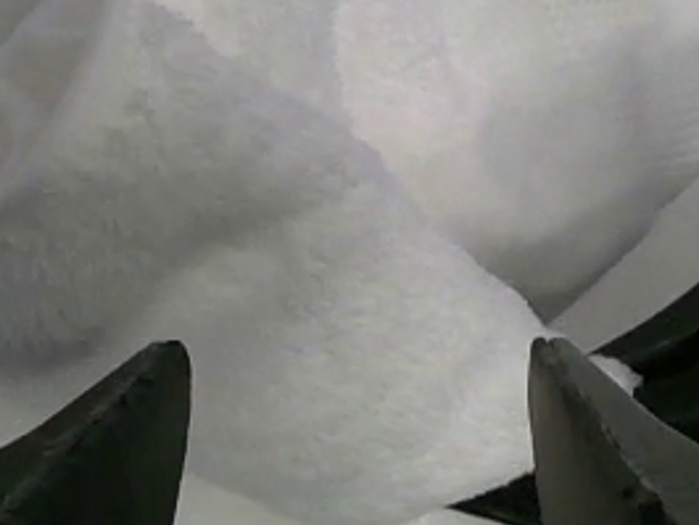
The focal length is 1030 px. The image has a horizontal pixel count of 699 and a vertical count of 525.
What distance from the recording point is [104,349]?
19.1cm

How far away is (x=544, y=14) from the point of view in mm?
295

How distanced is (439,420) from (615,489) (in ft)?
0.361

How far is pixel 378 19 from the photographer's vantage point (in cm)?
25.9

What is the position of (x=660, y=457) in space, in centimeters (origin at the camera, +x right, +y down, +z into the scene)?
(3.0, 1.9, 9.8)

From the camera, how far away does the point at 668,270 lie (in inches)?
16.88

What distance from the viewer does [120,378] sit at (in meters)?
0.130

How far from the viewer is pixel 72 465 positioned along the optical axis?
0.330 ft

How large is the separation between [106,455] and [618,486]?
5.1 centimetres

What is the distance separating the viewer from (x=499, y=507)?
26.0 cm

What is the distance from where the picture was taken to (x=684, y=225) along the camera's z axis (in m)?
0.426

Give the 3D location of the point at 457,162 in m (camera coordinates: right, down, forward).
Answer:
(0.031, -0.029, 0.290)

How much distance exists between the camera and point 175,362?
0.140 meters

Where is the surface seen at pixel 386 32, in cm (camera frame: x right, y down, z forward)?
(1.0, -5.9, 26.1)
